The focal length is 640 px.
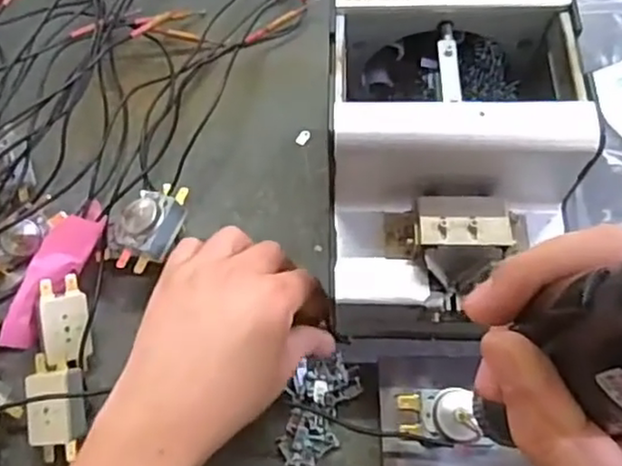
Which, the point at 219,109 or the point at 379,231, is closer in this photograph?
the point at 379,231

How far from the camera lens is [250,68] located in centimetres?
48.6

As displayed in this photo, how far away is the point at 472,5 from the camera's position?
1.070ft

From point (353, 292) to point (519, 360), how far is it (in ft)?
0.53

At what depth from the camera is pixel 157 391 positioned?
308 millimetres

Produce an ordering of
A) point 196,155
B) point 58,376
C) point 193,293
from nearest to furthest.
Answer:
1. point 193,293
2. point 58,376
3. point 196,155

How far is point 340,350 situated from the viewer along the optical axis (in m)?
0.41

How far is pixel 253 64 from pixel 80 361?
0.24 m

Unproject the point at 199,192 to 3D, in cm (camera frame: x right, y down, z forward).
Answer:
(-7.9, -3.1, 45.1)

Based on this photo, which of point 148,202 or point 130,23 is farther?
point 130,23

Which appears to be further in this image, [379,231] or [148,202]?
[148,202]

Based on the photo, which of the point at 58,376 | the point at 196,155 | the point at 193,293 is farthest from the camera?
the point at 196,155

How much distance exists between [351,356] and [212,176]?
15.6 cm

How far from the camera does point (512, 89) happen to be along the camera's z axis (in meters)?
0.39

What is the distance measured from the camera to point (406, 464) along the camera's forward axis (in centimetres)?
36.7

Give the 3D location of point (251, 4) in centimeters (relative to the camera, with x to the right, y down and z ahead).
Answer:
(-4.9, -18.7, 49.9)

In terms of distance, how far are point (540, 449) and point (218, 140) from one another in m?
0.34

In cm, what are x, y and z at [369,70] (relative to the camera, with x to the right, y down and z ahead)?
(3.7, -10.5, 39.8)

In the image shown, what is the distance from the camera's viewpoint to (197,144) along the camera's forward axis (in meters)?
0.46

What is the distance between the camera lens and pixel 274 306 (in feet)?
1.10

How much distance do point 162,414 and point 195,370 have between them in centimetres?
2.4

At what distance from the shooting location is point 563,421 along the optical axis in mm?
185

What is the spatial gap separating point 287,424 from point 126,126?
241 mm
